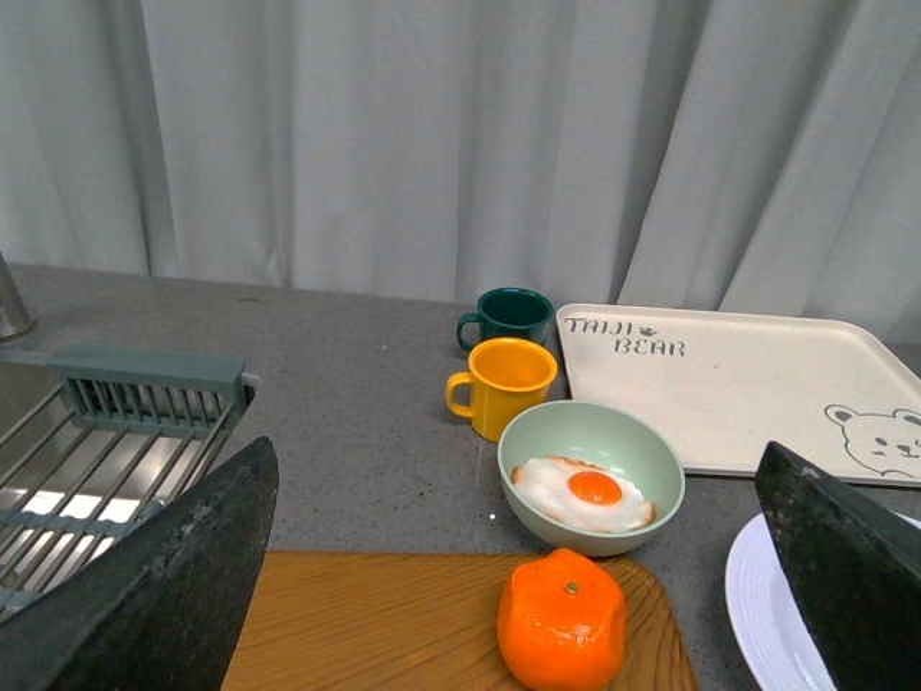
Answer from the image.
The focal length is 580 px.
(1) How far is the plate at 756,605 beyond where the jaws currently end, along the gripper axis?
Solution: Approximately 14.8 cm.
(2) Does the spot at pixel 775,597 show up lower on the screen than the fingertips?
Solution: Yes.
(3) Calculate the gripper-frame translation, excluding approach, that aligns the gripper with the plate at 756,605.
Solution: 17.3 cm right and 24.4 cm down in the gripper's own frame.
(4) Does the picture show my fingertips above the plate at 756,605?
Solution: Yes.
